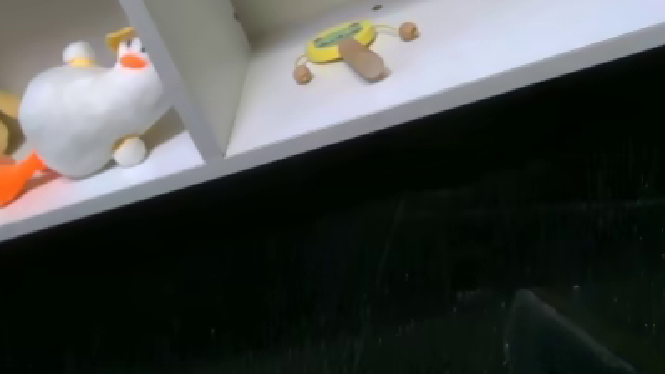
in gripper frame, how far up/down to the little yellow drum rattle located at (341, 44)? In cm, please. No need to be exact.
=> Move the gripper 6 cm down.
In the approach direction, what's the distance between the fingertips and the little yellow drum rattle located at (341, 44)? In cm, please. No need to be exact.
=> About 29 cm along the axis.
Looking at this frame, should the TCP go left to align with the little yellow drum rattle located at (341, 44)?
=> no
